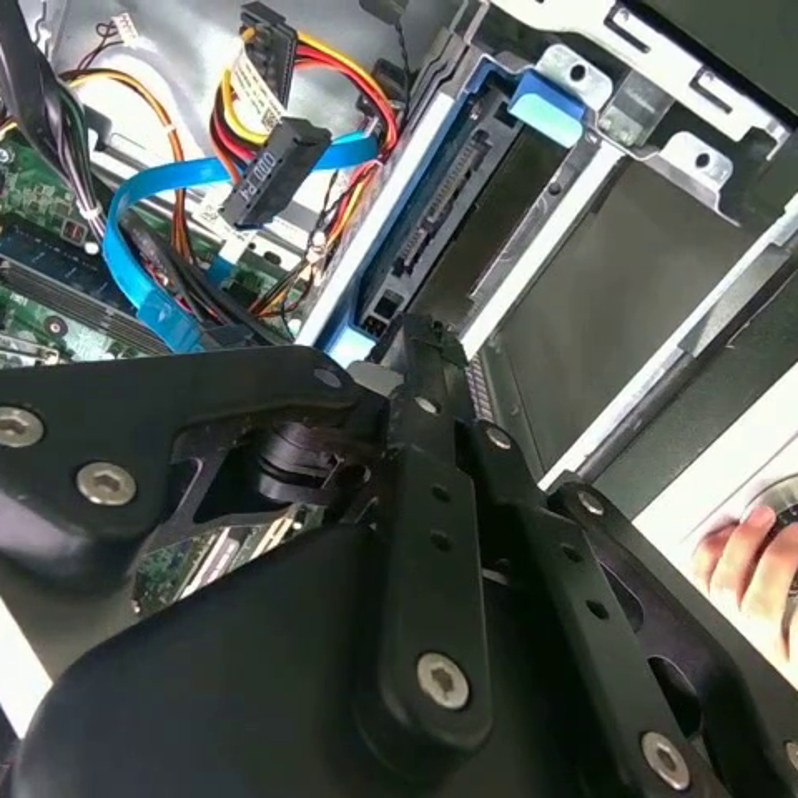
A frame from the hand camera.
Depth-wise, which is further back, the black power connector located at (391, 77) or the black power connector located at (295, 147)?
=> the black power connector located at (391, 77)
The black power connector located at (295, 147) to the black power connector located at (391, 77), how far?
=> 15.4 centimetres
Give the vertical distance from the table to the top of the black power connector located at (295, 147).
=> 18.5 centimetres
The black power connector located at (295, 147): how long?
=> 2.4 centimetres
